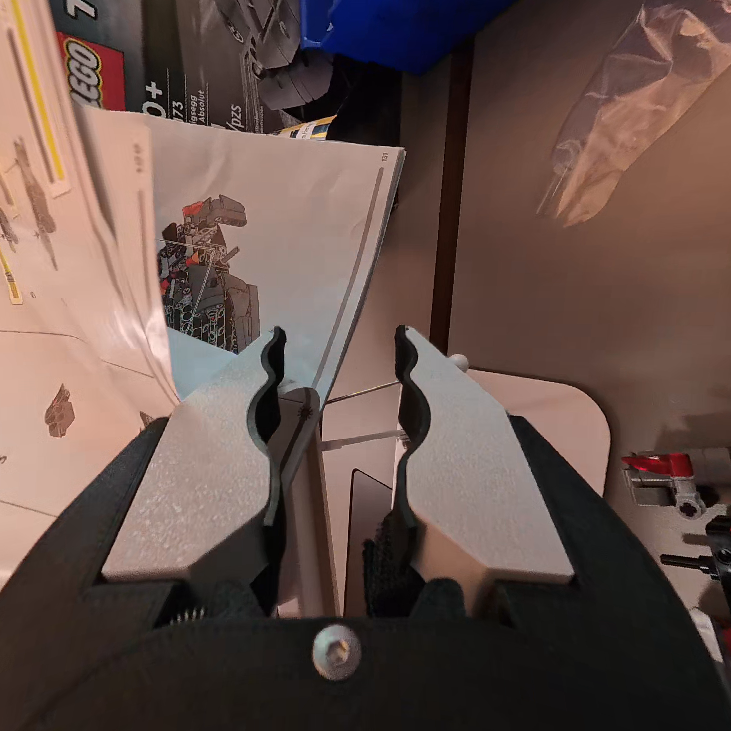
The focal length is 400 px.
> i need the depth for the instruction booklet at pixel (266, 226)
Around 19.3 centimetres.
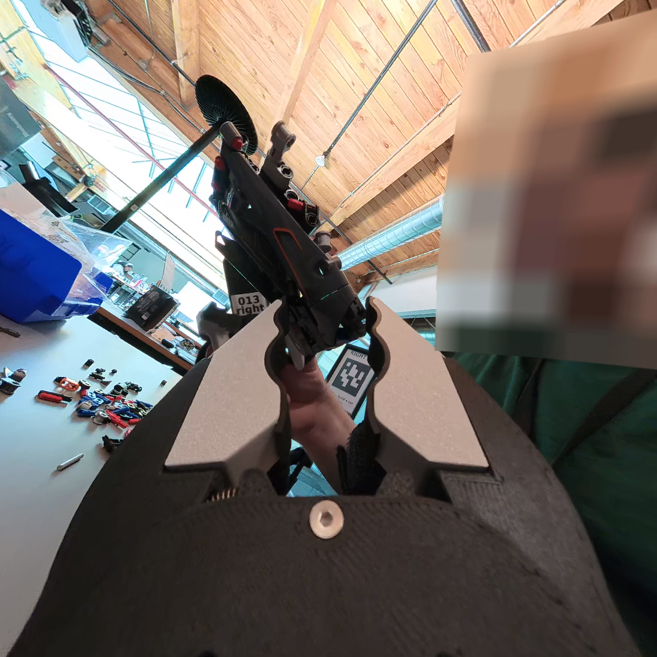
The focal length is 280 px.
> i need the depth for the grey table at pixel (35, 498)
Around 14.7 centimetres.
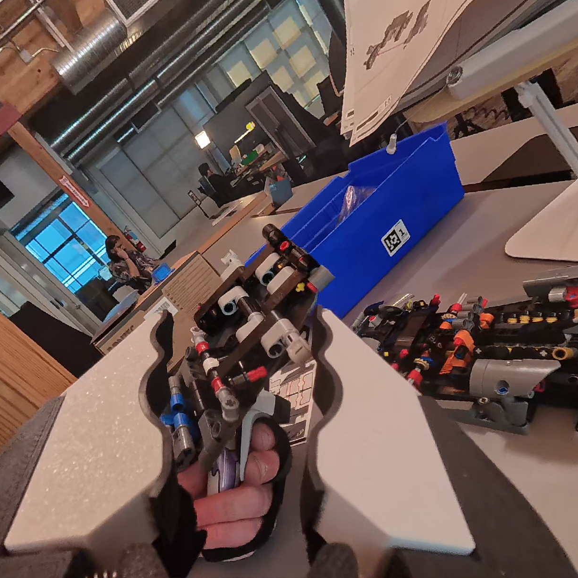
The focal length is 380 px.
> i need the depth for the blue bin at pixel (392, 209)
Around 53.7 centimetres.
